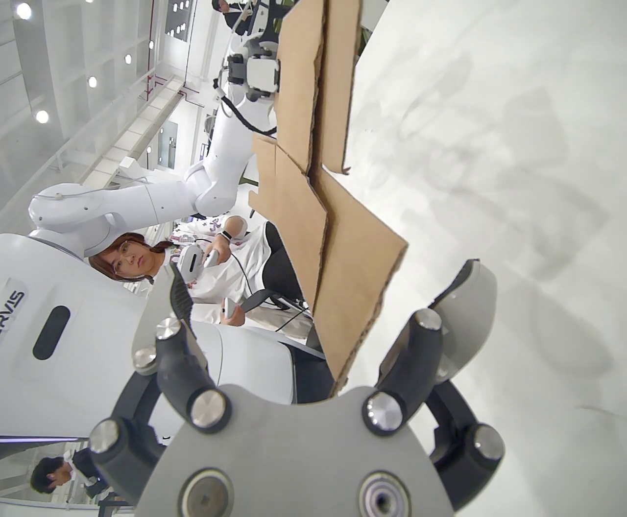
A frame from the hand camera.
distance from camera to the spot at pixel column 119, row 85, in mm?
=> Approximately 5202 mm.
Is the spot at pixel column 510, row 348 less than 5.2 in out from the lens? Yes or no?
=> No.
